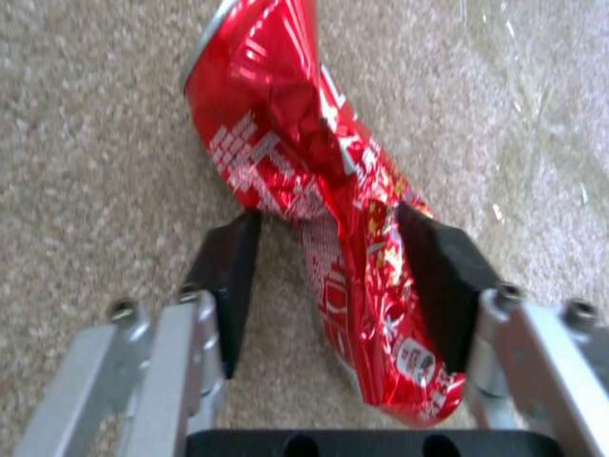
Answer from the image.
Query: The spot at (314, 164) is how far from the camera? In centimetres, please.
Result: ~11.5 cm
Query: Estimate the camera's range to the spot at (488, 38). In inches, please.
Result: ~8.6 in
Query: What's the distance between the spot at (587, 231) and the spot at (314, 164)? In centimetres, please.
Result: ~28.7 cm
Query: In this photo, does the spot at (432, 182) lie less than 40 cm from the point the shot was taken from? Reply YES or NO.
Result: YES
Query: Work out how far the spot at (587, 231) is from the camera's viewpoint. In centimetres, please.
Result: ~26.8 cm
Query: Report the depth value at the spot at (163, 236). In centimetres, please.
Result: ~11.0 cm
